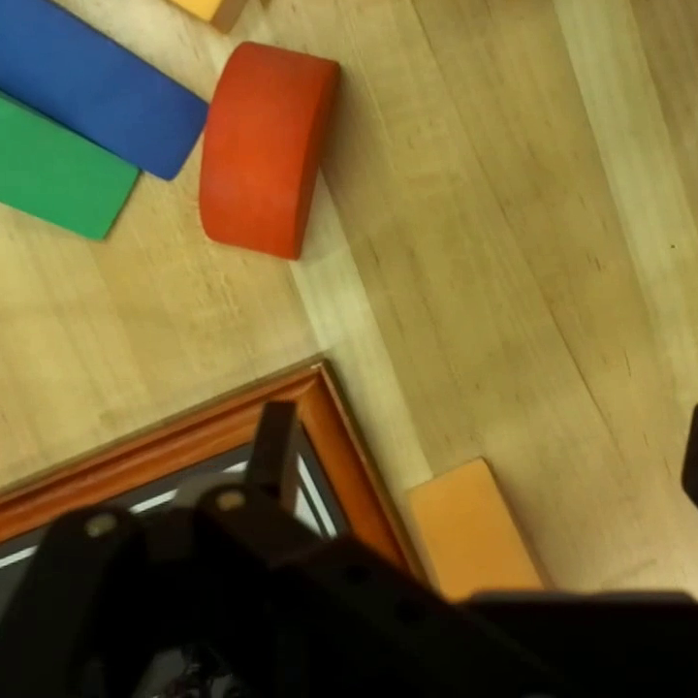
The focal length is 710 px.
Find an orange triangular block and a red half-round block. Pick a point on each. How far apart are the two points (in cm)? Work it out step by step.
Orange triangular block: at (475, 532), depth ≈ 30.6 cm
Red half-round block: at (266, 151), depth ≈ 25.1 cm
Gap in the image plane ≈ 17.0 cm
Depth gap = 30.6 - 25.1 = 5.5 cm
Total distance = √(gap in the image plane² + depth gap²) = √(17.0² + 5.5²) = 17.9 cm
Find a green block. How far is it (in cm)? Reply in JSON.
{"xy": [17, 159], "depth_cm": 26.3}
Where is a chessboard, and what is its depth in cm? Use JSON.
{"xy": [61, 489], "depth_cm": 30.9}
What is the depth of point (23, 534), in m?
0.309
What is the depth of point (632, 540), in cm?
30.8
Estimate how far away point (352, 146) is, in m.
0.288
